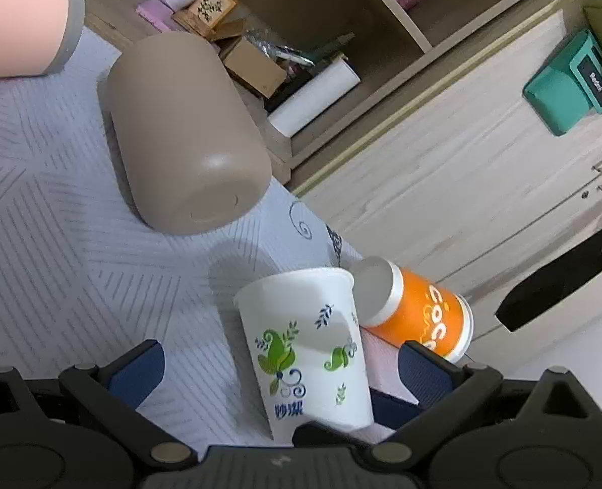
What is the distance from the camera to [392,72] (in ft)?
1.821

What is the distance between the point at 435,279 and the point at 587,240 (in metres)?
0.365

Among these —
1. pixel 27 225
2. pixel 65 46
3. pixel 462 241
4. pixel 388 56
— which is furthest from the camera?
pixel 462 241

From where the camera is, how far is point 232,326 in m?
0.198

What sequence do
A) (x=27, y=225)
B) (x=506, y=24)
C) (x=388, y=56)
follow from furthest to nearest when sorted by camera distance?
(x=388, y=56) → (x=506, y=24) → (x=27, y=225)

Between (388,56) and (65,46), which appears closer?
(65,46)

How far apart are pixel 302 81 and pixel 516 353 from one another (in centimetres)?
109.8

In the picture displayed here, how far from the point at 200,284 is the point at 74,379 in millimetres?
119

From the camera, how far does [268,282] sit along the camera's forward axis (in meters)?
0.169

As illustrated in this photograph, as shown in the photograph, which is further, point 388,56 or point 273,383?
point 388,56

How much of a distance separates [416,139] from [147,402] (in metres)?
0.537

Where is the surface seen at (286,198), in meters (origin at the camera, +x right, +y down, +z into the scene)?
(-0.013, -0.041, 0.335)

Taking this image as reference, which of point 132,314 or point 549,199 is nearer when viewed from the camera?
point 132,314

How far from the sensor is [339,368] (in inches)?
6.22

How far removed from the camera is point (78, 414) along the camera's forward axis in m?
0.073

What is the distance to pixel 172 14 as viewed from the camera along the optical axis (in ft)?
1.771

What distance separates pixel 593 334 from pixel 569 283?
0.653m

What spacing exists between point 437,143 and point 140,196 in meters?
0.510

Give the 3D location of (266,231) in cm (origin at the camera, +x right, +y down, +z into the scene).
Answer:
(-2.6, -1.0, 27.8)

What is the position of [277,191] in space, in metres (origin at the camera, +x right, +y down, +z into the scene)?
(-0.021, -0.047, 0.327)

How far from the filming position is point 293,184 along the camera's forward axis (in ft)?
2.111

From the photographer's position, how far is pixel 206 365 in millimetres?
170

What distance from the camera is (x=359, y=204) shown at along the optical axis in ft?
2.091
